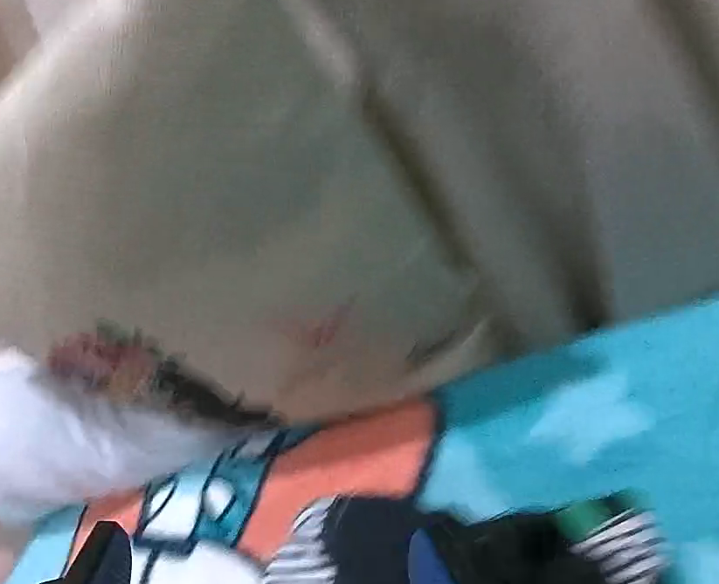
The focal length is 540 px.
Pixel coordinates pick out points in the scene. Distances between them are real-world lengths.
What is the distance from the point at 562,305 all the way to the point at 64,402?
393 millimetres

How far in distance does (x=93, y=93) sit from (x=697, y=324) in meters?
0.279

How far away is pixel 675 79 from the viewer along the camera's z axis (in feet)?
0.603

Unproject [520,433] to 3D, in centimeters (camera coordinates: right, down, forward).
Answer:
(8.1, 6.6, 24.9)

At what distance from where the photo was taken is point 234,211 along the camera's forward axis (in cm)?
20.8

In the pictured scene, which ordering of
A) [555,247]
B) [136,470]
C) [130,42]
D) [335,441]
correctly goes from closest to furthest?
[130,42], [555,247], [335,441], [136,470]

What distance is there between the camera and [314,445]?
33.7cm

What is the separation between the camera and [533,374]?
0.275 m

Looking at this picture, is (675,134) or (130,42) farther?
(675,134)

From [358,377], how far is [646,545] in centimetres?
18.8

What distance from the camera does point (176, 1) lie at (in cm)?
14.5

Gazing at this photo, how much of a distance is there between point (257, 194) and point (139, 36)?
0.254 ft

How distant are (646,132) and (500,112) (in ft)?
0.226

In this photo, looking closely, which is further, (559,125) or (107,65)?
(559,125)

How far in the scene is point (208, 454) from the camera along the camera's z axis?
40.1 centimetres

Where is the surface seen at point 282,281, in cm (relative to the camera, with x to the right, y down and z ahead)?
(-3.4, -0.5, 23.7)

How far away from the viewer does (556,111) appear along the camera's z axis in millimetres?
226

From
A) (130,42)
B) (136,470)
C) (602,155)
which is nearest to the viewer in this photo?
(130,42)

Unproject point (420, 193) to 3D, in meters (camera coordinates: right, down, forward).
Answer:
(0.029, -0.046, 0.245)

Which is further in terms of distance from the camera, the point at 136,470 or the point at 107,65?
the point at 136,470

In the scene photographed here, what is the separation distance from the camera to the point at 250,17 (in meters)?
0.157

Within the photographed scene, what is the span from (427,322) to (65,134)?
0.649 feet

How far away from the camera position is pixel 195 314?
0.804ft
